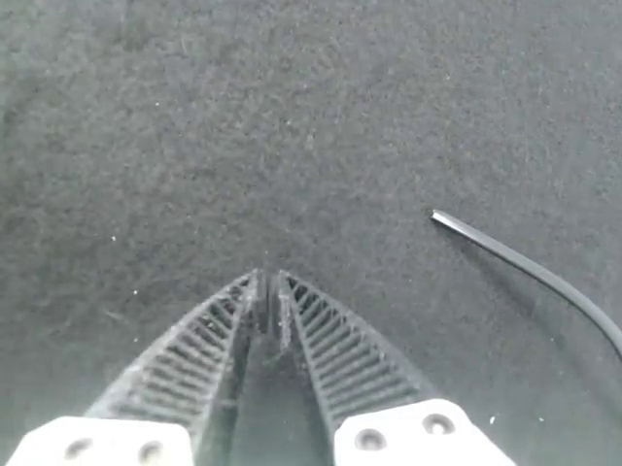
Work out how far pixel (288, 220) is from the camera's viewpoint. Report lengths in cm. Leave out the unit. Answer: 15.1
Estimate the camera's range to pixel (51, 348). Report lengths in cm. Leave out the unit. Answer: 12.9
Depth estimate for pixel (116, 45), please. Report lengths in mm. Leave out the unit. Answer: 152
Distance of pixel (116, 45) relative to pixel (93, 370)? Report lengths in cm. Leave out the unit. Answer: 10.7
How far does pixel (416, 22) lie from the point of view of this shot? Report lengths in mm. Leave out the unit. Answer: 179
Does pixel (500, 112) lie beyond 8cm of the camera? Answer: yes
